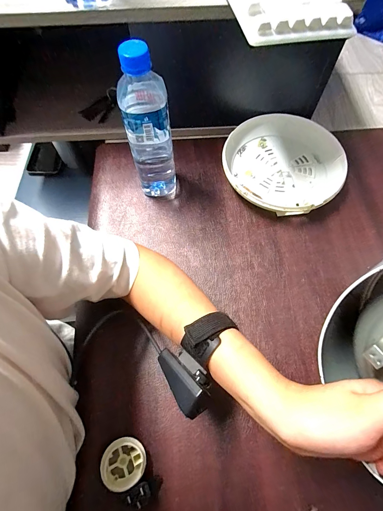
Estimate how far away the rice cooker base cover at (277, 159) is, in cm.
46.1
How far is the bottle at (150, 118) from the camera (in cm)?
37.2
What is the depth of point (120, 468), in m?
0.29
